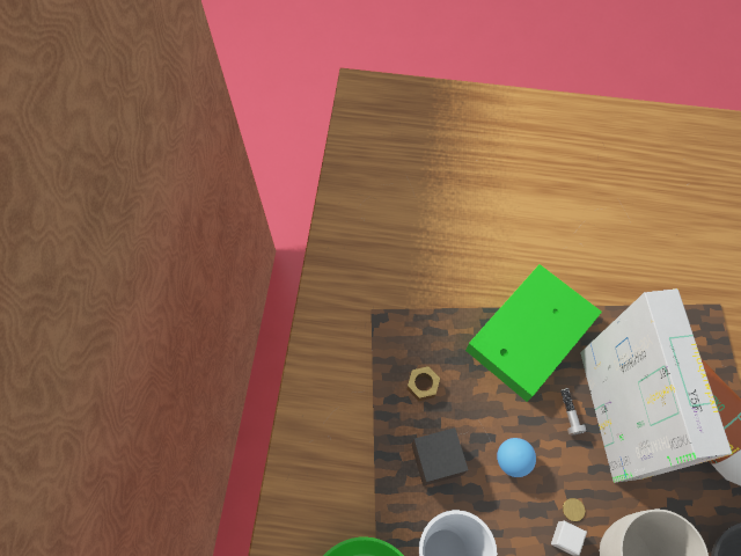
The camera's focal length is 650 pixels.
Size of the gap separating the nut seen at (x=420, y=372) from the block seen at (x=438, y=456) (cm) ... 4.3 cm
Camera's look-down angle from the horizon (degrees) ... 67 degrees
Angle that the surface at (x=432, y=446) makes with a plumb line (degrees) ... 90 degrees
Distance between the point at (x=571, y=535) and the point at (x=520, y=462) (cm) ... 8.5 cm
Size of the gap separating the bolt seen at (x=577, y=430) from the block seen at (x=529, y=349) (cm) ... 1.9 cm
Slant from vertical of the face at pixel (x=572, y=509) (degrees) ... 90 degrees
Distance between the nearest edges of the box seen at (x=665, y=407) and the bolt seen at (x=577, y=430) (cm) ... 1.9 cm
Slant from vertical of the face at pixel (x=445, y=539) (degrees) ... 90 degrees
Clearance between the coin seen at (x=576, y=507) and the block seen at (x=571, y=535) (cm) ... 0.7 cm
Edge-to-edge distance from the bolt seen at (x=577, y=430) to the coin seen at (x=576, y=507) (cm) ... 6.5 cm
